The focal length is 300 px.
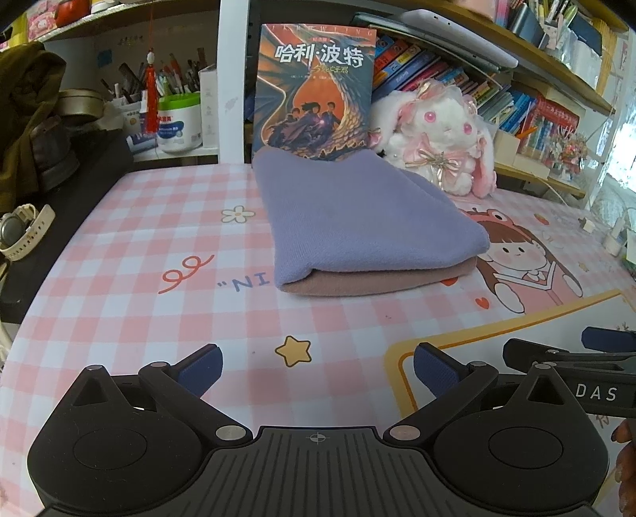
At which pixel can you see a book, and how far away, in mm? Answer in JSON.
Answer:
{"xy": [314, 96], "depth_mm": 354}

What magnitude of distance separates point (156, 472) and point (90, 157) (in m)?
0.45

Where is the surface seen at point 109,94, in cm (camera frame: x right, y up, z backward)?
(-45.2, 38.8, -43.3)

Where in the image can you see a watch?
[20,231]

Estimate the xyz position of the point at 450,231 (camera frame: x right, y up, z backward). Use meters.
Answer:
(0.112, 0.037, -0.235)

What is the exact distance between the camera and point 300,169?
311mm

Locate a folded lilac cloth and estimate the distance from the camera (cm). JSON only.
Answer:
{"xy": [358, 215], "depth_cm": 24.6}

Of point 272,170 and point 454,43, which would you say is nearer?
point 272,170

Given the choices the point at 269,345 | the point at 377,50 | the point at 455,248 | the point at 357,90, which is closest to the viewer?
the point at 269,345

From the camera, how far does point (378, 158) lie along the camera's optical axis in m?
0.34

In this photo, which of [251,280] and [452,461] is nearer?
[452,461]

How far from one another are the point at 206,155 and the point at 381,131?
0.30 meters

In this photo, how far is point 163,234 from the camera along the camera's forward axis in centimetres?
28.2

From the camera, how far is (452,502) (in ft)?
0.12

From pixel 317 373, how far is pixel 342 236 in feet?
0.33

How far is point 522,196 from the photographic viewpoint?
513 millimetres

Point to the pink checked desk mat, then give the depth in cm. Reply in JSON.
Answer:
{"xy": [139, 247], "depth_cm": 26.3}

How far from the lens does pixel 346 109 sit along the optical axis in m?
0.36

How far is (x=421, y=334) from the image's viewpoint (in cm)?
22.3

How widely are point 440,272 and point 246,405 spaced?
20.1 cm

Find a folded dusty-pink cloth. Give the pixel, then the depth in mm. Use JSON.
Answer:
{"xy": [398, 278], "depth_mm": 241}

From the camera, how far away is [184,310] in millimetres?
215
